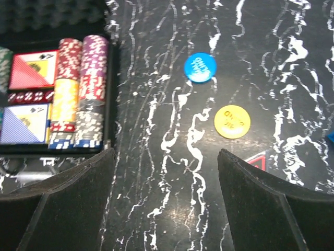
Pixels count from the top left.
Relative to my fingers, the blue button @ column 200, row 67 is on my right.
Measured against the claw, the yellow button @ column 232, row 122 lies right.
The approach depth from the fingertips to the yellow button @ column 232, row 122 is about one hundred twenty millimetres.
Moving straight along its axis, the tool tip reaches the level of the blue button @ column 200, row 67 after two hundred millimetres.
